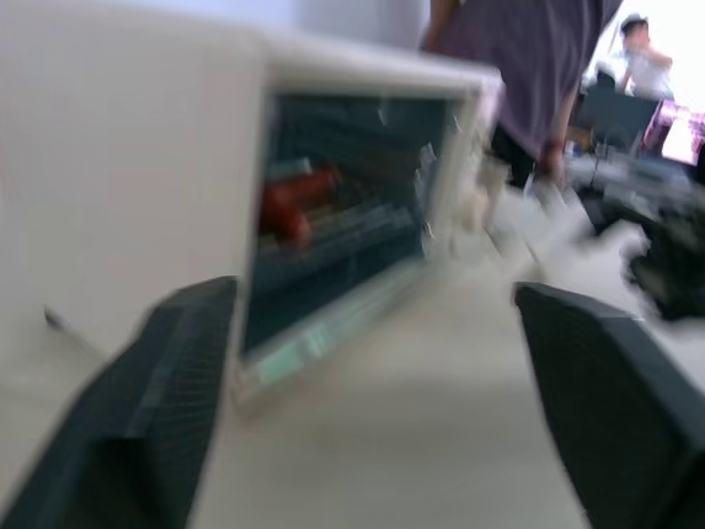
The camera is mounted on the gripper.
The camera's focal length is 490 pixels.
Query: Of the two, point (458, 149) and point (351, 359), which is closest to the camera?
Result: Point (351, 359).
Query: Tell me how much more distant point (460, 158) is than point (57, 309).
Result: 13.3 centimetres.
Query: Say the depth of point (240, 153).
Result: 16.8 centimetres.
Query: What's the distance to point (430, 207) from the camera position?
Result: 45.2 centimetres.
Query: Please tell me the depth of point (459, 163) as seen from the camera.
Result: 42.6 centimetres.
